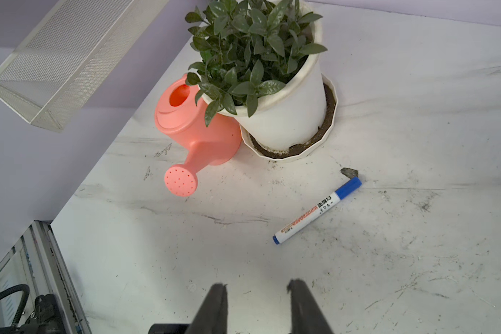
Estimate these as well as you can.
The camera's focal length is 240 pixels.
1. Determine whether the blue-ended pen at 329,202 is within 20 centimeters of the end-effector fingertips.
No.
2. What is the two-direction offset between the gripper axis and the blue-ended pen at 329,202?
9.4 centimeters to the right, 10.6 centimeters down.
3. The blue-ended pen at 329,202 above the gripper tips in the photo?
Yes.
